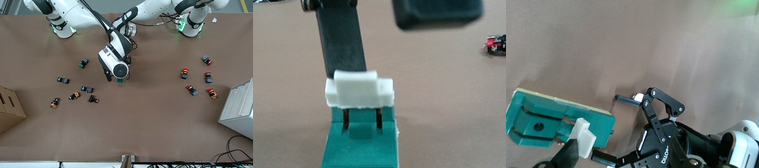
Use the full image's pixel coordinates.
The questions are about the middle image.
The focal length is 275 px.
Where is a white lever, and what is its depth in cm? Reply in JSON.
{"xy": [360, 89], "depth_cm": 16.7}
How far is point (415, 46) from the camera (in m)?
0.382
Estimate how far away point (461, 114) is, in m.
0.244
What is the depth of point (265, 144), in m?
0.221
